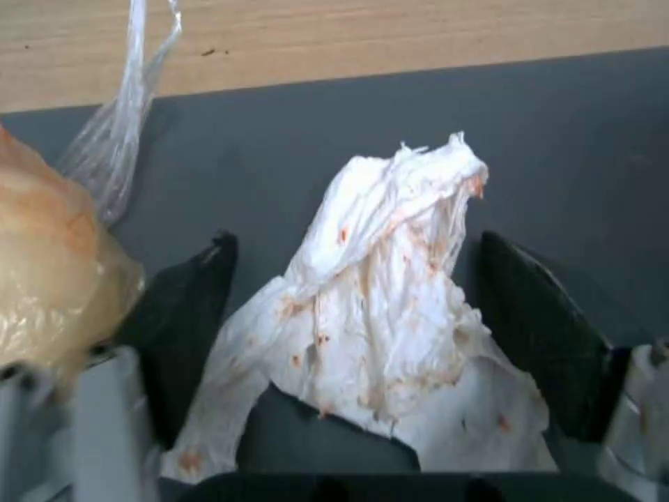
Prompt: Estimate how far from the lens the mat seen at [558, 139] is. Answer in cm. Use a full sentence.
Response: Measured from the camera, the mat seen at [558, 139] is 15 centimeters away.

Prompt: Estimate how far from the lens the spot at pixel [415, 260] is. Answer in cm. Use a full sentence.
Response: Measured from the camera, the spot at pixel [415, 260] is 10 centimeters away.

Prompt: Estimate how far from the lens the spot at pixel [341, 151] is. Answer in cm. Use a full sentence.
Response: Measured from the camera, the spot at pixel [341, 151] is 15 centimeters away.

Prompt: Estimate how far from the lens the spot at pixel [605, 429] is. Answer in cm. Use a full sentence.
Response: Measured from the camera, the spot at pixel [605, 429] is 8 centimeters away.

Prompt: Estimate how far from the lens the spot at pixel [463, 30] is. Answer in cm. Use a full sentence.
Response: Measured from the camera, the spot at pixel [463, 30] is 20 centimeters away.

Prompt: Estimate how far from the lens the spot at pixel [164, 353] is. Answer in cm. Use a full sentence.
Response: Measured from the camera, the spot at pixel [164, 353] is 8 centimeters away.

